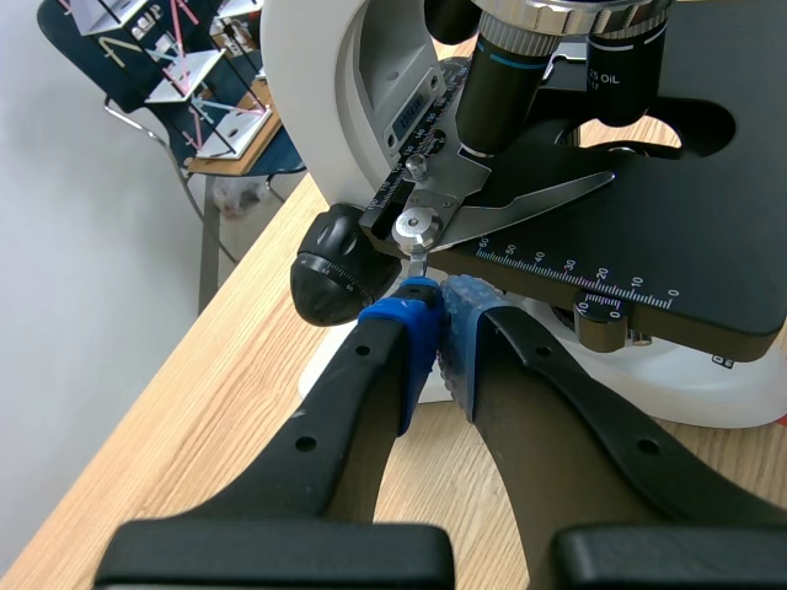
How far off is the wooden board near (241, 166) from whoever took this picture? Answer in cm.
Around 105.2 centimetres.
